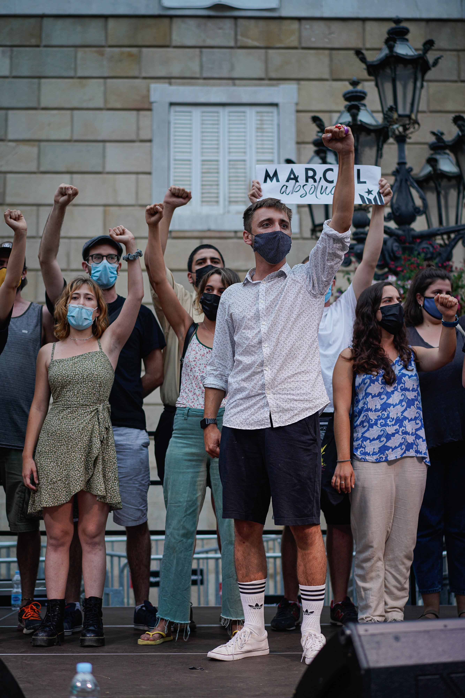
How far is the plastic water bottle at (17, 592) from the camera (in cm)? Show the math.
Edge pixels: (16, 570), (16, 610)
Physical size ≈ 26.2 cm
Size in the image = 610 - 570 = 40 px
Focal length ≈ 700 px
Depth = focal length * physical size / size in the image = 700 * 26.2 / 40 = 458.5 cm
